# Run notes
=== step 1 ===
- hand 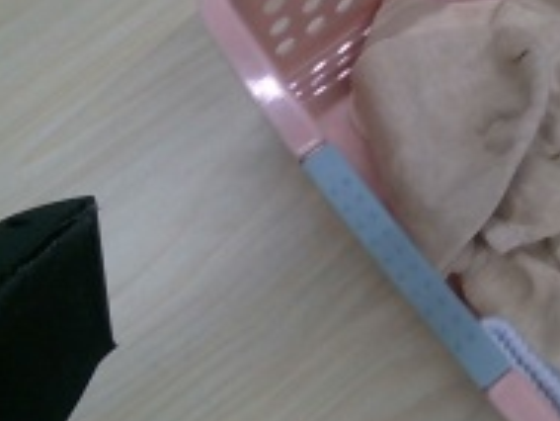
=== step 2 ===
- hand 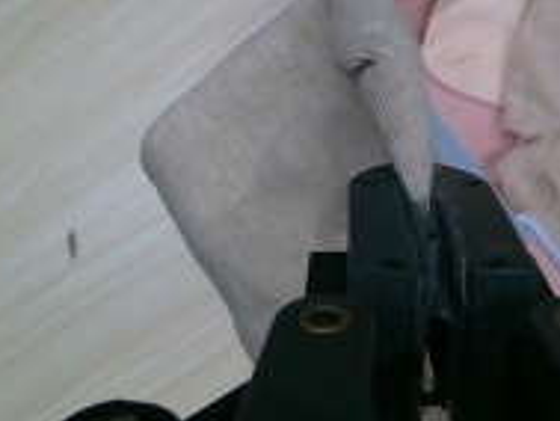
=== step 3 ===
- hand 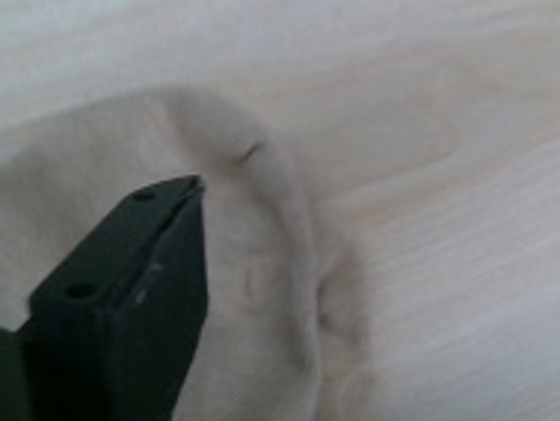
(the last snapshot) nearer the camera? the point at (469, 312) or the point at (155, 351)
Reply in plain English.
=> The point at (155, 351), by the look of it.
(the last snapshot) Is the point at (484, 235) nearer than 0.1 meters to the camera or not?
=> no
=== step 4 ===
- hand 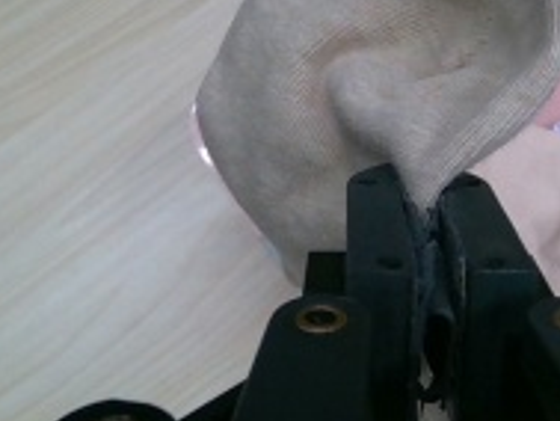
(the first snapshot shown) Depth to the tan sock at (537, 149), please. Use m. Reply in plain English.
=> Roughly 0.238 meters from the viewpoint.
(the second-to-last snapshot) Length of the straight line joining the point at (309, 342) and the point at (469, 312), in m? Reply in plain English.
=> Around 0.043 meters, point to point.
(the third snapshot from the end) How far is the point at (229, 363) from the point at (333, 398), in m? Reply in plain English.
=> ~0.288 meters
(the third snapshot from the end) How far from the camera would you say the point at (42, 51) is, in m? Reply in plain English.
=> It's about 0.379 meters away.
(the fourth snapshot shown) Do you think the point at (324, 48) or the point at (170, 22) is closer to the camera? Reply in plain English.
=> Pretty sure it's the point at (324, 48).
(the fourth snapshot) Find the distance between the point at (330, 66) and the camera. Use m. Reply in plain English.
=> Somewhere near 0.147 meters.
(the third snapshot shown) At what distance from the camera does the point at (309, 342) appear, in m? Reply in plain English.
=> 0.164 meters or so.
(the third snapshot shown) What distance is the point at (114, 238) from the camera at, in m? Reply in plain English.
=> It's roughly 0.085 meters from the lens.
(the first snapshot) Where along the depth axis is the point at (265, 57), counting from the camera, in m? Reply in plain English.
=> 0.189 meters.
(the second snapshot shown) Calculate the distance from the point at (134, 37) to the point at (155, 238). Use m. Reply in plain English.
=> It's about 0.114 meters.
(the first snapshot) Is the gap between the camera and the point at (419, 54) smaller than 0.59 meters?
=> yes
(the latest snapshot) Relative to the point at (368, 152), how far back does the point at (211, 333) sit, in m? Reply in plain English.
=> Close to 0.208 meters.
